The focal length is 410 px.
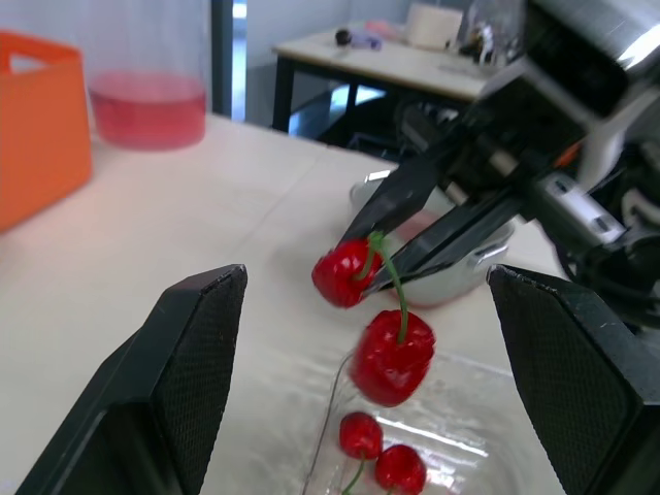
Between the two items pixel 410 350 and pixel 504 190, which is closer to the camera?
pixel 410 350

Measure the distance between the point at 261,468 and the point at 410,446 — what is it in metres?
0.107

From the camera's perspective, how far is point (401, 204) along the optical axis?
0.150 metres

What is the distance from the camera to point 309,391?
0.311 metres

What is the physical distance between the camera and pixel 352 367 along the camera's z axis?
133mm

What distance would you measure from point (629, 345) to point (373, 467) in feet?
0.812

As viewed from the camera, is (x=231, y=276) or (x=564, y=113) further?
(x=564, y=113)

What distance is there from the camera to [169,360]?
6.0 centimetres

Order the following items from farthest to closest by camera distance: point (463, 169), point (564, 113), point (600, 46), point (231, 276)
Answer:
point (463, 169) > point (564, 113) > point (600, 46) > point (231, 276)

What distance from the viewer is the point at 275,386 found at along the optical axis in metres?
0.311

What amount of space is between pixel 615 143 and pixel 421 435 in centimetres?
23.3

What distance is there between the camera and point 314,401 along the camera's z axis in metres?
0.305

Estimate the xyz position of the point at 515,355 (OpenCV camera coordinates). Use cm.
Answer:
(4.0, 2.3, 8.9)

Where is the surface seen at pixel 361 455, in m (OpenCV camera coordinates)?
(0.020, 0.136, 0.271)

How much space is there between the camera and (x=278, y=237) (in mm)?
470

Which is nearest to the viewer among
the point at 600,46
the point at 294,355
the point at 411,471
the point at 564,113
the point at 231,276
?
the point at 231,276

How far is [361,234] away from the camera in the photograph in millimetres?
143

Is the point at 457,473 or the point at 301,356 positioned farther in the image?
the point at 301,356

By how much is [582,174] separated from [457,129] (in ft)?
0.166

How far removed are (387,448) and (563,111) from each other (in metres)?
0.241

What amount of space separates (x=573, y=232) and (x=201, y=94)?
1.976ft

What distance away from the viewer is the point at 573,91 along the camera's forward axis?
136 millimetres

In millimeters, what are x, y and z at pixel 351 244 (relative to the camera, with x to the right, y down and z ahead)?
(6, -2, 137)
